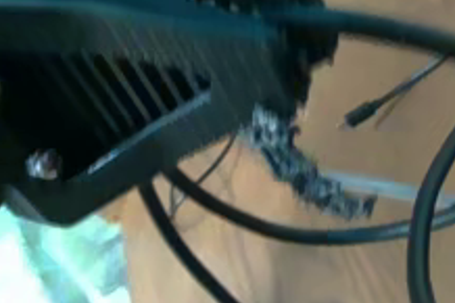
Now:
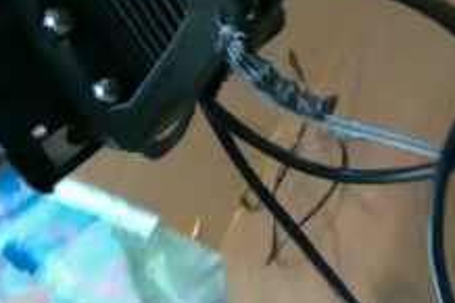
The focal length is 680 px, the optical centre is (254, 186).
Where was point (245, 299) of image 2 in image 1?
[144, 270]
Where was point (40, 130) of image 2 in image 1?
moved
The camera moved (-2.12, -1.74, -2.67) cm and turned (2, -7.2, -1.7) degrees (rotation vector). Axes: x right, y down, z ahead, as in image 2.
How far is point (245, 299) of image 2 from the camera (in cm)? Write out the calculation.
Same point in image 1: (144, 270)
Lens distortion: small
Without the rotation = (144, 270) rotated by (-2, 7.2, 1.7) degrees = (227, 291)
Parallax in x = 227 - 245 = -18 px
Pixels from centre = 227 - 254 = -27 px
Depth = (focal length · move right - pixels from centre · move ahead) / parallax = (680 · (-2.12) - (-27) · (-2.67)) / (-18) = (-1441.6 - 72.09) / (-18) = -1513.69 / (-18) = 84.1 cm
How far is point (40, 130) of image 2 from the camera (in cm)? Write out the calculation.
Same point in image 1: it moved, so can't triangulate
Estimated depth ≈ 19.5 cm
